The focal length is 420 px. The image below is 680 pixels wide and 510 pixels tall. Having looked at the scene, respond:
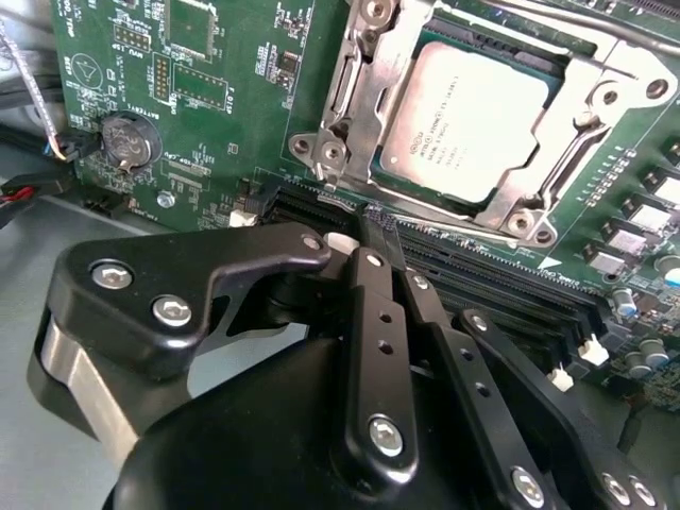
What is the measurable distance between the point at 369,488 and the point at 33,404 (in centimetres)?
11.8

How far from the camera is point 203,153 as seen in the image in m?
0.165

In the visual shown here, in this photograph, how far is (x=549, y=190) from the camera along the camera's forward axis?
0.137 meters

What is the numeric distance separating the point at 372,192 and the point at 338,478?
4.29 inches

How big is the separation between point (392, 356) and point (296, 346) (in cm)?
2.0

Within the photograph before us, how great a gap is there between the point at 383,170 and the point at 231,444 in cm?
10.7

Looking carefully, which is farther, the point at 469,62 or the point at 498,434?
the point at 469,62

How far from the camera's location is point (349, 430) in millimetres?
64

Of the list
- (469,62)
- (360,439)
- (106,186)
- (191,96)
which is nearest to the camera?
(360,439)

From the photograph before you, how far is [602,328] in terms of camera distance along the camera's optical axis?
0.153m

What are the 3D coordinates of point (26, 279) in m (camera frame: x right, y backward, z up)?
(-0.118, -0.157, -0.011)

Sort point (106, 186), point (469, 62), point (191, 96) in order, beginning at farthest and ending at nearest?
1. point (106, 186)
2. point (191, 96)
3. point (469, 62)

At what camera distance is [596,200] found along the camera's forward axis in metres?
0.141

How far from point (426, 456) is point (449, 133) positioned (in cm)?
9.4

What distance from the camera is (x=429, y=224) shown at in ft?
0.526

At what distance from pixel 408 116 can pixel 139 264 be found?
0.090 metres

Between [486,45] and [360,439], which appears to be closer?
[360,439]

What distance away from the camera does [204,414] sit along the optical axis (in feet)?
0.212

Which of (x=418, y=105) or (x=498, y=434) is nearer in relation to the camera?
(x=498, y=434)

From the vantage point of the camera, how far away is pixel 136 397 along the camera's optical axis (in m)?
0.067

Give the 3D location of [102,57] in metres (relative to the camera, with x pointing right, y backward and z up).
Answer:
(-0.085, -0.150, 0.070)

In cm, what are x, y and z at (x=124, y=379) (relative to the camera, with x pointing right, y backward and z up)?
(-3.5, -6.9, -2.1)

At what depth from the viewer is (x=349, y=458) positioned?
0.062 meters
